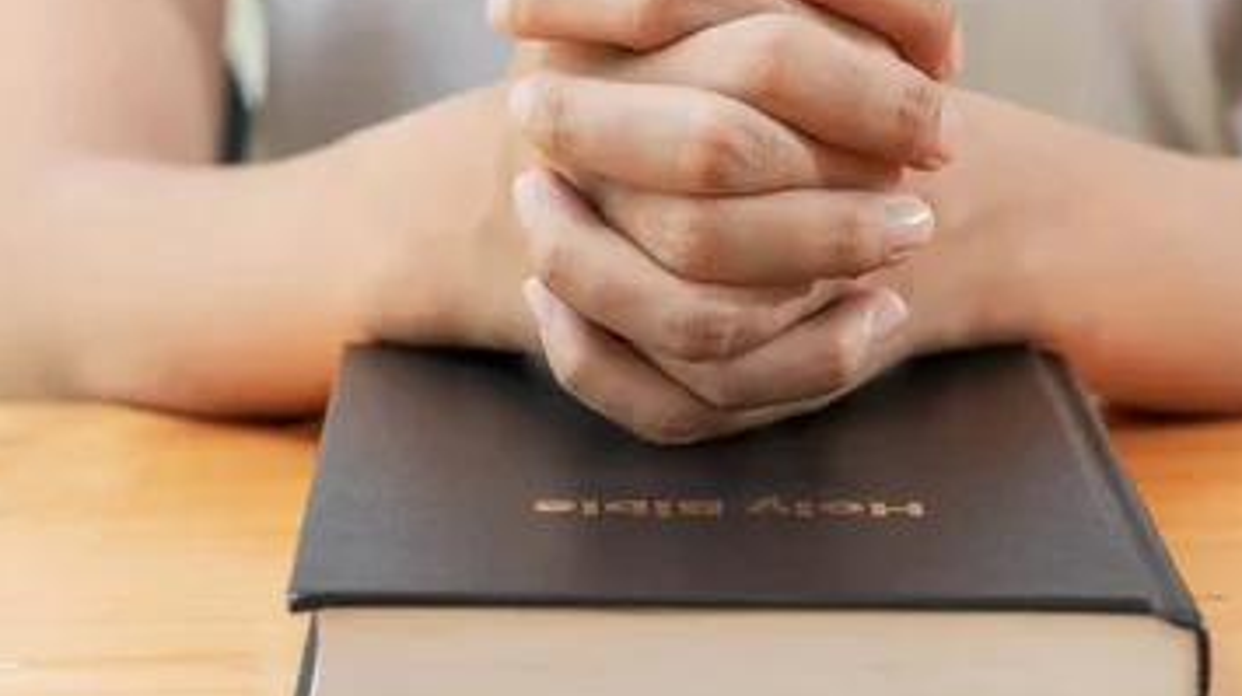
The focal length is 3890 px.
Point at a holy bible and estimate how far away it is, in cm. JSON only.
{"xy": [732, 585], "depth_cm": 62.0}
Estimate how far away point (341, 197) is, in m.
0.821
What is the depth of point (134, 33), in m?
0.922
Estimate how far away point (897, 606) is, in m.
0.614
